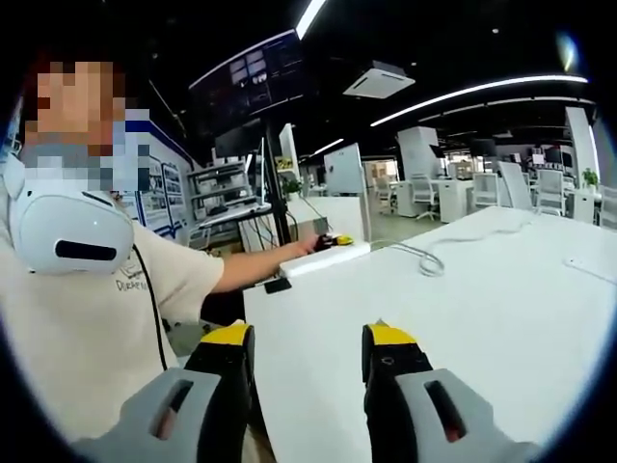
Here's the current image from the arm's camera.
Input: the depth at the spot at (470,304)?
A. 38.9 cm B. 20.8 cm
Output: B. 20.8 cm
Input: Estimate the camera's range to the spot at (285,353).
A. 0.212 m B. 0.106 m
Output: A. 0.212 m
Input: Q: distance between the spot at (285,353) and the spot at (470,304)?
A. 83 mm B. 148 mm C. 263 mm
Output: C. 263 mm
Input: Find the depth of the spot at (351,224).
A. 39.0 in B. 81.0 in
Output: B. 81.0 in
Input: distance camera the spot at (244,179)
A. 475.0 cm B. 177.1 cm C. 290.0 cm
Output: A. 475.0 cm
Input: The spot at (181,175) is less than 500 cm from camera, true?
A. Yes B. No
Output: A. Yes
